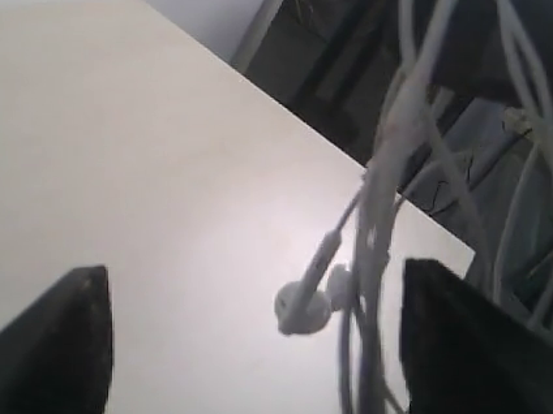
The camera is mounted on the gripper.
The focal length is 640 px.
the point at (478, 171) depth (centimetres) = 179
closer one (the point at (268, 13), the point at (274, 268)) = point at (274, 268)
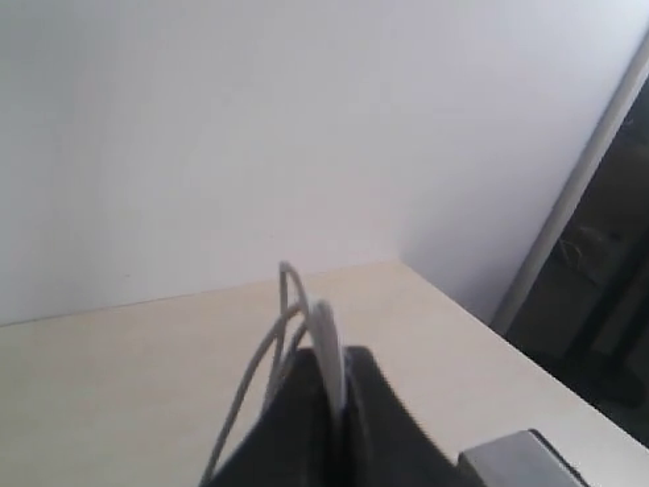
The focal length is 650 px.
the point at (99, 238) depth (centimetres) = 71
closer one (the point at (29, 454), the point at (516, 403)) = point at (29, 454)
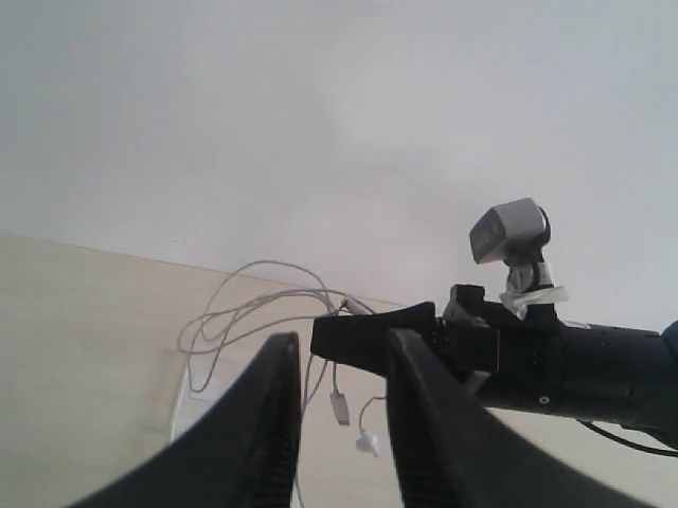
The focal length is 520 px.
the point at (64, 289) depth (centimetres) = 58
closer one (the point at (211, 29), the point at (399, 205)) = point at (211, 29)
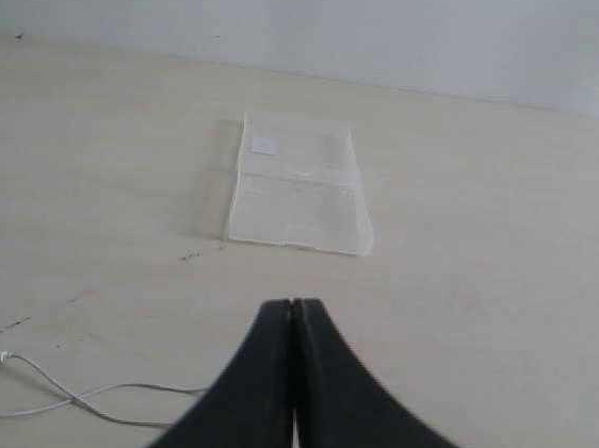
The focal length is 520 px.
the point at (351, 92) depth (centimetres) = 65
closer one (the point at (11, 366), the point at (556, 343)) = point at (11, 366)
